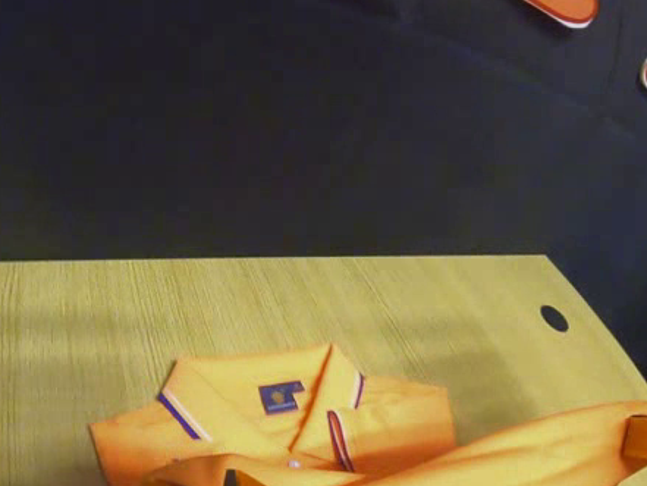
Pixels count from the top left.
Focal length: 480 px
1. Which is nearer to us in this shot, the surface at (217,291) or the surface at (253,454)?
the surface at (253,454)
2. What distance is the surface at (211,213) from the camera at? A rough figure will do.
0.43 m
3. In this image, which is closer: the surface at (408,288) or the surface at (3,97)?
the surface at (3,97)
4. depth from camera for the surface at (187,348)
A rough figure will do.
0.38 m
